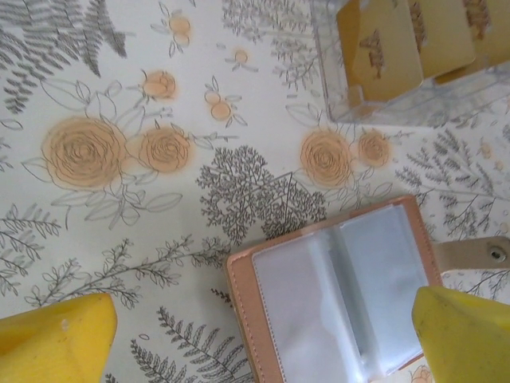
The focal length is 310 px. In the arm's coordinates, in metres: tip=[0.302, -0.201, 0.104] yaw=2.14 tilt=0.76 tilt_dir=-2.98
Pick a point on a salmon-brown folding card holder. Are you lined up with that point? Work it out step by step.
Salmon-brown folding card holder: pixel (323, 293)
Going straight down, the gripper lands at: (208, 288)
Error right in the picture ≈ 0.066 m
Error up in the picture ≈ -0.004 m
Picture right, in the arm's axes = (cos(yaw), sin(yaw)) = (cos(2.14), sin(2.14)) = (-0.539, 0.842)
Picture up, in the arm's axes = (-sin(yaw), cos(yaw)) = (-0.842, -0.539)
Move = error right × picture right + error up × picture up = 0.066 × (-0.539, 0.842) + (-0.004) × (-0.842, -0.539) = (-0.032, 0.058) m
Goal = tip + move = (0.302, -0.201) + (-0.032, 0.058) = (0.270, -0.143) m
Distance to move = √((-0.032)² + 0.058²) = 0.066 m
Lined up (within 0.02 m)? 0.066 ≥ 0.02, so no
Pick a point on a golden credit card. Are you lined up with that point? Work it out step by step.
Golden credit card: pixel (381, 57)
Going straight down, the gripper lands at: (208, 288)
Error right in the picture ≈ 0.102 m
Error up in the picture ≈ 0.143 m
Picture right, in the arm's axes = (cos(yaw), sin(yaw)) = (cos(2.14), sin(2.14)) = (-0.539, 0.842)
Picture up, in the arm's axes = (-sin(yaw), cos(yaw)) = (-0.842, -0.539)
Move = error right × picture right + error up × picture up = 0.102 × (-0.539, 0.842) + 0.143 × (-0.842, -0.539) = (-0.175, 0.009) m
Goal = tip + move = (0.302, -0.201) + (-0.175, 0.009) = (0.127, -0.192) m
Distance to move = √((-0.175)² + 0.009²) = 0.175 m
Lined up (within 0.02 m)? 0.175 ≥ 0.02, so no
